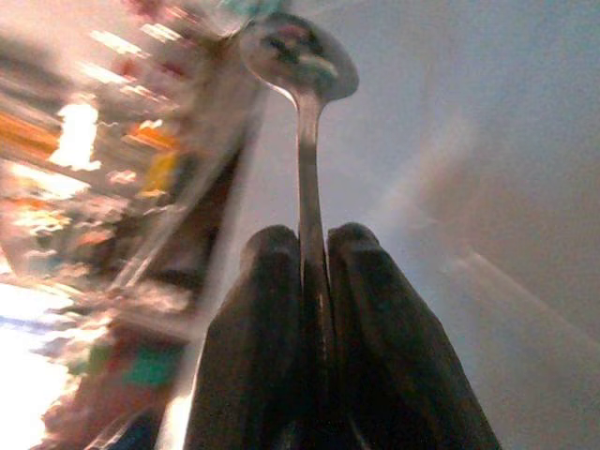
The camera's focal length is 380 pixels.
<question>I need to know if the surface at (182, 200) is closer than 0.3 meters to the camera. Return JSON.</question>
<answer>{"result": false}</answer>
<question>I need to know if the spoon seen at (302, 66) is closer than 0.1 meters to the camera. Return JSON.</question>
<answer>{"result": false}</answer>
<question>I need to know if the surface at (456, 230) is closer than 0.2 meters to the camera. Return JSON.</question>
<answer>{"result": true}</answer>
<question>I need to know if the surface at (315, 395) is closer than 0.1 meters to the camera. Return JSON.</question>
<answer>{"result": true}</answer>
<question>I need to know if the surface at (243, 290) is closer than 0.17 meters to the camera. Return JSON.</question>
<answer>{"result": true}</answer>
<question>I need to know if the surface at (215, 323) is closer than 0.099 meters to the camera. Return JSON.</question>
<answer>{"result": true}</answer>
